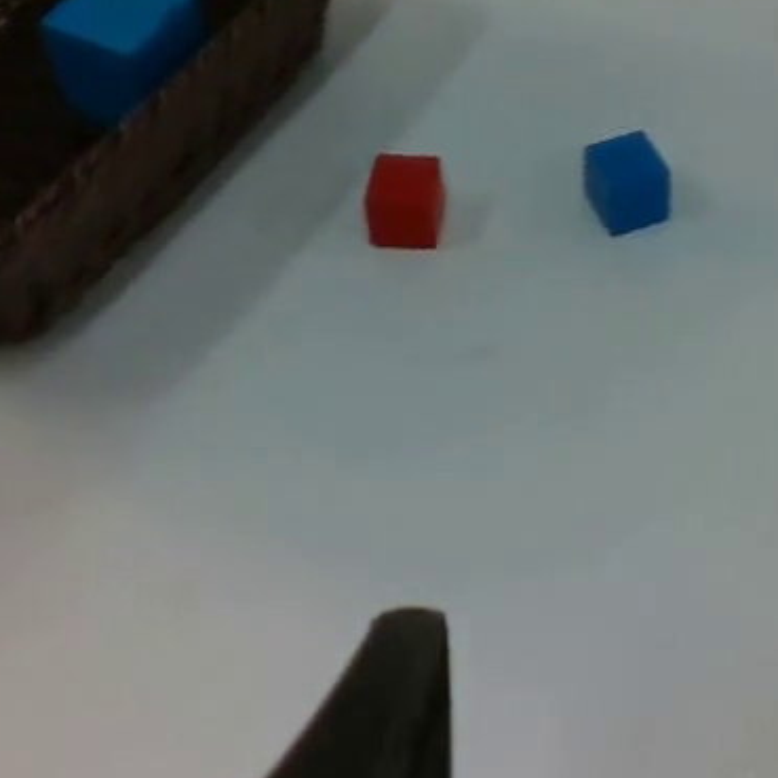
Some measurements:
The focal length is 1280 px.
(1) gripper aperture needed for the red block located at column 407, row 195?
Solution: Close to 1.4 in.
